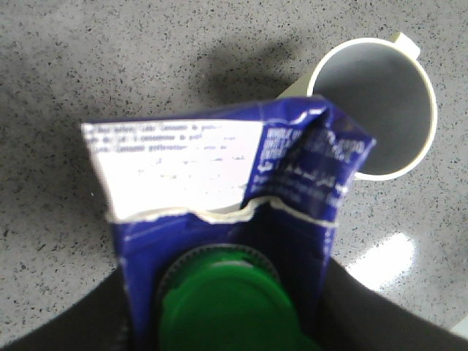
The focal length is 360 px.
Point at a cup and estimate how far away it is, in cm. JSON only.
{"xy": [373, 77], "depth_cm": 23.7}
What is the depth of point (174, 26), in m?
0.294
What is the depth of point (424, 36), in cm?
33.2
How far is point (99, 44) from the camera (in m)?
0.279
